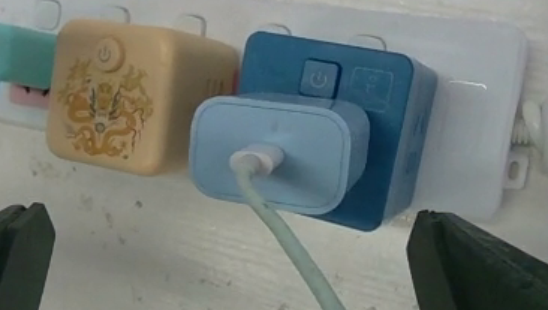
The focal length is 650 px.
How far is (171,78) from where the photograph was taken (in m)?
0.239

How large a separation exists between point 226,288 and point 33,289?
191mm

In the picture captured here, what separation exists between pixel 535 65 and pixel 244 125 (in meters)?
0.146

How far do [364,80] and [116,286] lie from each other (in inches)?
8.04

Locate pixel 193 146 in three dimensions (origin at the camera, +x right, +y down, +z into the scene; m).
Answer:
(-0.026, -0.003, 0.204)

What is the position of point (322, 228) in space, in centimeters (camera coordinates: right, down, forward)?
(2.2, 3.4, 31.0)

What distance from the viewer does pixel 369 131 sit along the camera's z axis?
21.1 centimetres

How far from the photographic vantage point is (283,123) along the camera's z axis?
0.194 meters

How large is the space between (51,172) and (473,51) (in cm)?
23.6

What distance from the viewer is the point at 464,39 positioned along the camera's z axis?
259 mm

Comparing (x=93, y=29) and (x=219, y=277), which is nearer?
(x=93, y=29)

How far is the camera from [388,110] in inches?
8.25

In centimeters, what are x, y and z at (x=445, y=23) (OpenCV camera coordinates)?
(6.8, -5.3, 26.3)

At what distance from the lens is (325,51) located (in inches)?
8.51

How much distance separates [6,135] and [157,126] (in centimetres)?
17.7

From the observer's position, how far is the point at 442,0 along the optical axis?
291 millimetres

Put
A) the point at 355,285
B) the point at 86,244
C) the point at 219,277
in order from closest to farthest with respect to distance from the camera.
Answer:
the point at 355,285 < the point at 219,277 < the point at 86,244

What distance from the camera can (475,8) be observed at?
0.938ft

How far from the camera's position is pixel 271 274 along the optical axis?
32.0cm

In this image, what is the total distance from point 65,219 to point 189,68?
158 millimetres

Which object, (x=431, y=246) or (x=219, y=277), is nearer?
(x=431, y=246)

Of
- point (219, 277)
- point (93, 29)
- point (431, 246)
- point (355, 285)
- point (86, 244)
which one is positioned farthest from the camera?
point (86, 244)
